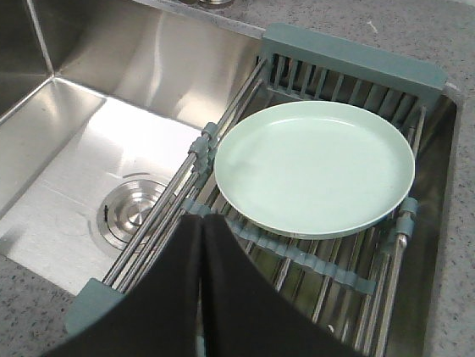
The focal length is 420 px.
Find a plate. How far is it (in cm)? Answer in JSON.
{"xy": [312, 170], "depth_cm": 41.7}
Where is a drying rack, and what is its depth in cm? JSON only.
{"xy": [342, 280], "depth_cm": 36.2}
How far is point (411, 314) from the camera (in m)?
0.286
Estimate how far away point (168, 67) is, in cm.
58.6
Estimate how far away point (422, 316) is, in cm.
28.0
